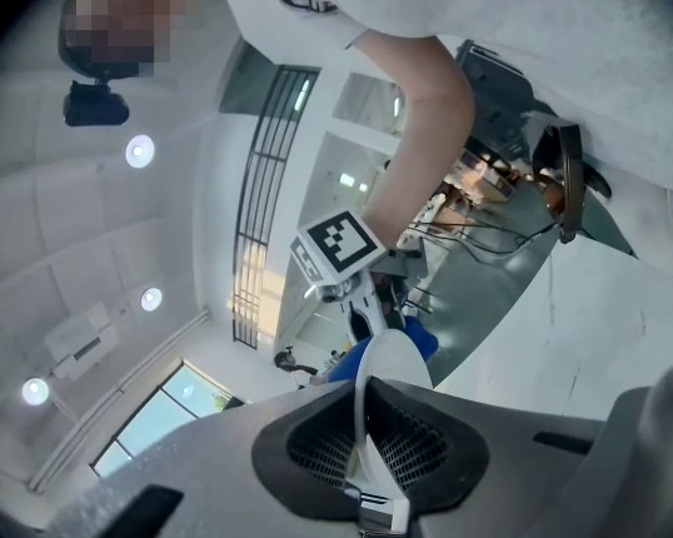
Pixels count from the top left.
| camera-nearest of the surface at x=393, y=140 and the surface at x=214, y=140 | the surface at x=393, y=140 |
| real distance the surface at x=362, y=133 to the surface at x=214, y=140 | 10 feet |
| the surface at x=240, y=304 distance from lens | 14 feet |
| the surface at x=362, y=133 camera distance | 8 feet |
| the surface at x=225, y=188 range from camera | 11 feet |
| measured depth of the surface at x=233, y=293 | 14 feet |
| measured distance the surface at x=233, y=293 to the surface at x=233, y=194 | 7 feet |
